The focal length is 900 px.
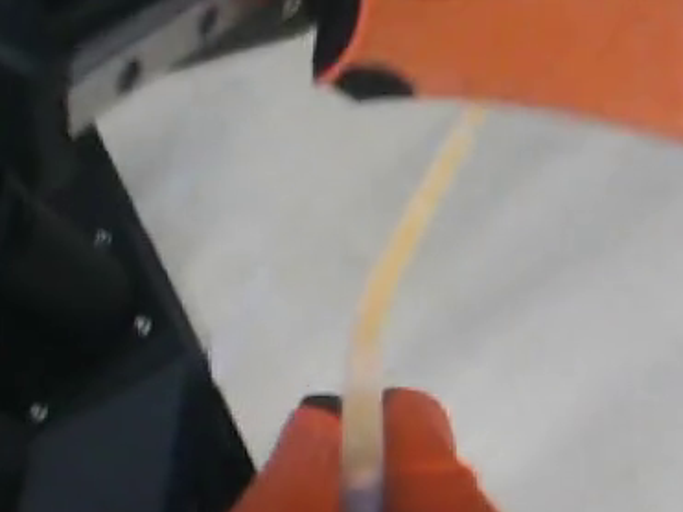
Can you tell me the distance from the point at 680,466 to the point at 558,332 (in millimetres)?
79

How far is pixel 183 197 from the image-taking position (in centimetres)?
57.5

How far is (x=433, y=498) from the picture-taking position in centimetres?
8.8

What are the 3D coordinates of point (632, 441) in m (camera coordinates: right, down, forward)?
(0.120, 0.076, 0.378)

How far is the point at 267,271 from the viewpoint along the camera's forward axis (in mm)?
513

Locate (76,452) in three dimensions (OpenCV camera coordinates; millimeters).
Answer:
(-143, 106, 503)

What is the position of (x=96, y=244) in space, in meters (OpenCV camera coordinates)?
(-0.137, -0.007, 0.512)

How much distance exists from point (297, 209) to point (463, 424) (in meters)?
0.171

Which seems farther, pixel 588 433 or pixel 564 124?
pixel 564 124

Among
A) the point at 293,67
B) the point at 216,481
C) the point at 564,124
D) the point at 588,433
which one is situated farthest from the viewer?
the point at 293,67

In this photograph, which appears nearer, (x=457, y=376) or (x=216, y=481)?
(x=457, y=376)

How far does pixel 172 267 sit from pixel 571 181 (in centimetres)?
24.3

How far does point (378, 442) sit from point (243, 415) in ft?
1.256

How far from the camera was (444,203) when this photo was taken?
47.9cm

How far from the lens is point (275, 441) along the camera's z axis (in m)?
0.458

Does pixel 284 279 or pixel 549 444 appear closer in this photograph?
pixel 549 444

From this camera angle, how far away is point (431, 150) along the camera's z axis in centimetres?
50.1

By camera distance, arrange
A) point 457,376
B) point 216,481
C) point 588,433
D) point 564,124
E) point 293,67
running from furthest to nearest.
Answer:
point 293,67
point 216,481
point 564,124
point 457,376
point 588,433

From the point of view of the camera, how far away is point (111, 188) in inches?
23.26

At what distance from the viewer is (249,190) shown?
1.807 feet

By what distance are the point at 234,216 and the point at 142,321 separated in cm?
8.4

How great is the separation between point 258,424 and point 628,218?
8.26 inches

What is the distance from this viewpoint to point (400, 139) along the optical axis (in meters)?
0.515
